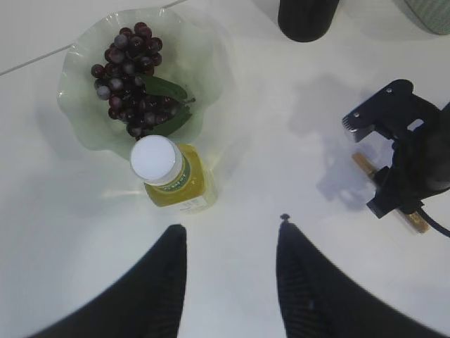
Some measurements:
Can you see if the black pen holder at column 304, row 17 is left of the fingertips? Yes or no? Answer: No.
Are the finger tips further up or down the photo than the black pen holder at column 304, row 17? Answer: Down.
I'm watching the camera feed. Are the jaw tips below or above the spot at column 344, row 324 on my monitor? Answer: Above.
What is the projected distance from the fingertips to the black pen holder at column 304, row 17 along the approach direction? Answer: 40.5 centimeters.
